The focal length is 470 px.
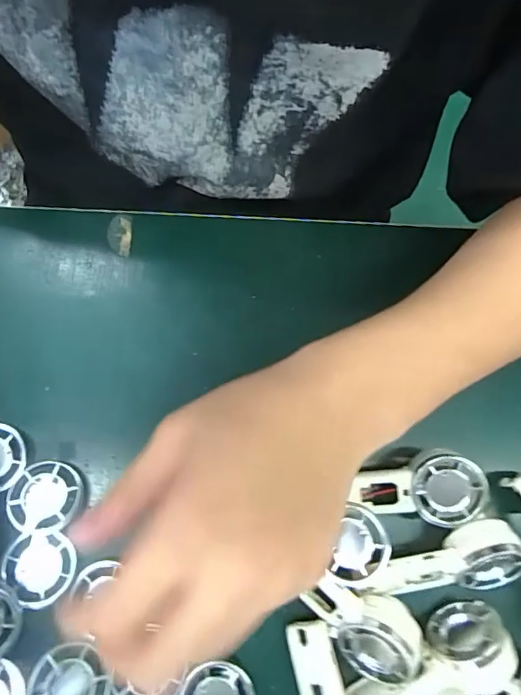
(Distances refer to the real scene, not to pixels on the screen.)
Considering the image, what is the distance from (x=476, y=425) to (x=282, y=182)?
20.9 centimetres

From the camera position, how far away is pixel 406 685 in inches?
9.72

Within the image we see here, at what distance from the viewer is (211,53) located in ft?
0.824

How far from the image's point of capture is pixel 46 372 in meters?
0.288

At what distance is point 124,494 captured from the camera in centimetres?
19.2

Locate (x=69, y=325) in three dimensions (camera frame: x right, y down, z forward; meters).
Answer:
(-0.123, -0.015, 0.297)

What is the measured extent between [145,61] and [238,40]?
0.170 feet

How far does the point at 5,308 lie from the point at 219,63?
19.9cm

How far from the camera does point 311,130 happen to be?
29.7 centimetres

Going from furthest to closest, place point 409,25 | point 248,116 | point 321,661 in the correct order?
point 248,116
point 321,661
point 409,25

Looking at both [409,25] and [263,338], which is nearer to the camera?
[409,25]

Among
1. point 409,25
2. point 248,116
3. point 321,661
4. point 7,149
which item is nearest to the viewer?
point 409,25

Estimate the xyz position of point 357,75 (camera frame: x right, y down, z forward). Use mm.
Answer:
(52, -147, 251)

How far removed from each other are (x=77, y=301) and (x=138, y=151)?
0.103 metres

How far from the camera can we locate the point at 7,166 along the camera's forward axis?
111.9cm

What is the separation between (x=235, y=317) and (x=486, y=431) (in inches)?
7.11

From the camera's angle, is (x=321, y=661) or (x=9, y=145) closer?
(x=321, y=661)

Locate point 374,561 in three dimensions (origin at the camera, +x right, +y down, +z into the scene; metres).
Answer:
(0.056, 0.107, 0.246)

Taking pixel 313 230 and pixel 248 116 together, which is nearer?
pixel 248 116

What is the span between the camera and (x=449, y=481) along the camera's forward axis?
270mm

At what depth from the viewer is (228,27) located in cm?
23.8

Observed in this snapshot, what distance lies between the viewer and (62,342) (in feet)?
0.965
